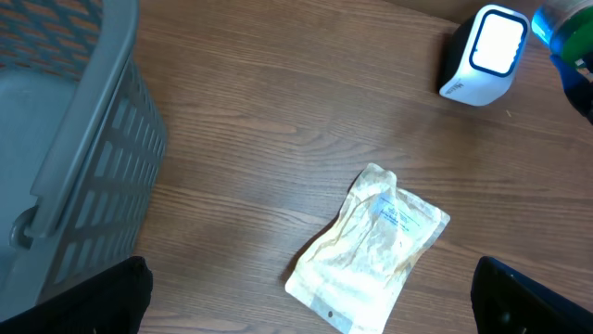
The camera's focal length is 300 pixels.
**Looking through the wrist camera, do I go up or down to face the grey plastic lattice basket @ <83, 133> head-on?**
Direction: up.

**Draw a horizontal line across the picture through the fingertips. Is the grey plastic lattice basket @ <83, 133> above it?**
Yes.

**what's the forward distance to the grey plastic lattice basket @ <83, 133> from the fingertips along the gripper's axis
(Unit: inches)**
Close to 3.2 inches.

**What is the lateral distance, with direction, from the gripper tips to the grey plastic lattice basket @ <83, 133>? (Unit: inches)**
Roughly 4.5 inches to the left.

